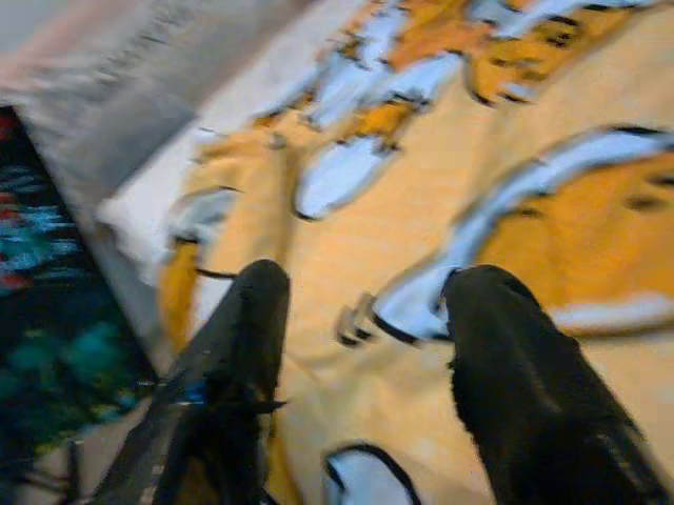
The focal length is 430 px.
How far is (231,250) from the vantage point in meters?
0.443

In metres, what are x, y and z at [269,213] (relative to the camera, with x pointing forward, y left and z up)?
(0.454, 0.074, 0.038)

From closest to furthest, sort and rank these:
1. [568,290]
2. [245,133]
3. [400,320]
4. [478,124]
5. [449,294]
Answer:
[449,294] → [568,290] → [400,320] → [478,124] → [245,133]

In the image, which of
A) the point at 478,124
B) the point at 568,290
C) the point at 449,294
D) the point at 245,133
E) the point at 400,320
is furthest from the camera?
the point at 245,133

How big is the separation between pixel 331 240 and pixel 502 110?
0.588 feet

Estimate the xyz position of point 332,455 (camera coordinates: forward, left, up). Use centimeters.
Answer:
(25.6, 0.4, -12.4)

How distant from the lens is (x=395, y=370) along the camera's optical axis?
9.82 inches

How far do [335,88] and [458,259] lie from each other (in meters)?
0.484

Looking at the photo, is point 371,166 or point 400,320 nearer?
point 400,320

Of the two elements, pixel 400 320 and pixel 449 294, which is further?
pixel 400 320

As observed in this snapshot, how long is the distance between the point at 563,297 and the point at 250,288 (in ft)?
0.568

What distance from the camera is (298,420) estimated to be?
0.972 feet

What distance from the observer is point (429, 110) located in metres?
0.419

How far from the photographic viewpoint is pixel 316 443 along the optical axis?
27.3 centimetres

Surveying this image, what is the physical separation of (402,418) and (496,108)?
256mm

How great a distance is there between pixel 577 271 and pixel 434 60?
36.6cm

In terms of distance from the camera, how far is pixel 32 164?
29.3cm

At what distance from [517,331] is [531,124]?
0.909ft

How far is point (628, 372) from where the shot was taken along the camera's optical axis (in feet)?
0.551

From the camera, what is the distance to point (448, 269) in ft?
0.872

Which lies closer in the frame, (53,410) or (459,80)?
(53,410)

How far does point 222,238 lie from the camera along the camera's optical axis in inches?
18.38

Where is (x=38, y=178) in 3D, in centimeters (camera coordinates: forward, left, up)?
(29.2, 20.6, 4.8)
